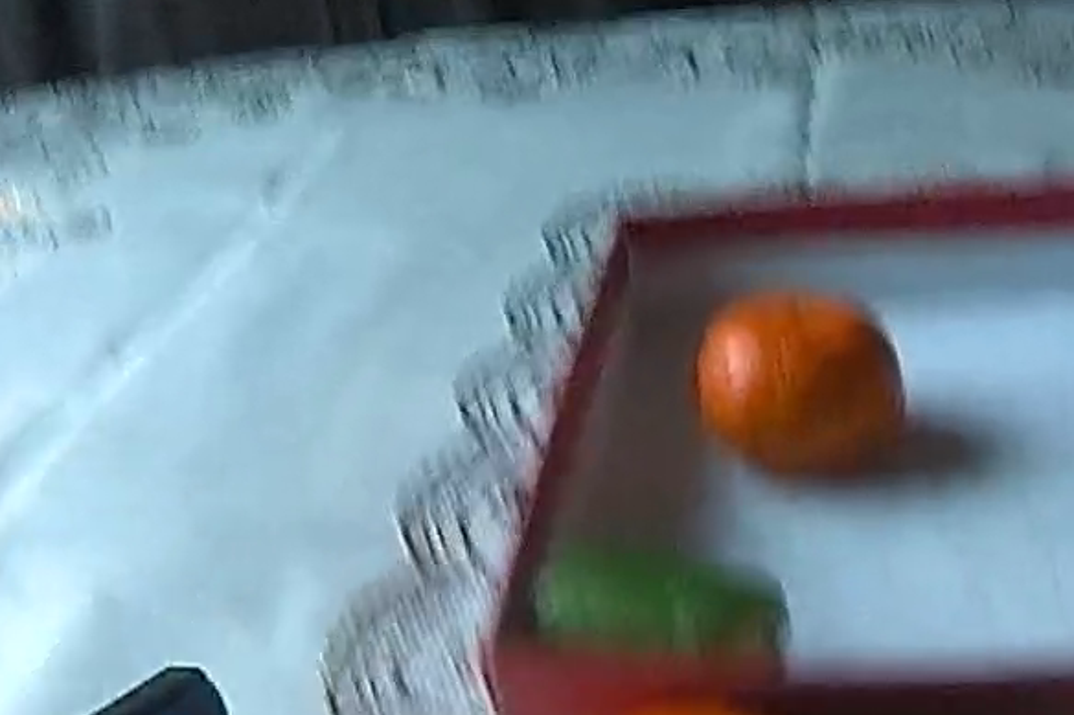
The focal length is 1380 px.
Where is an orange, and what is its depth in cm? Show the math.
Location: (797, 381)
Edges: (696, 384), (902, 384)
Span in the image = 902 - 696 = 206 px
True span ~ 4.4 cm
Distance from the camera = focal length * true span / span in the image = 1380 * 4.4 / 206 = 29.5 cm
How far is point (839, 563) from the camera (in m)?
0.275
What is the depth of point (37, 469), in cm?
34.1
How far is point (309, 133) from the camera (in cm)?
56.5
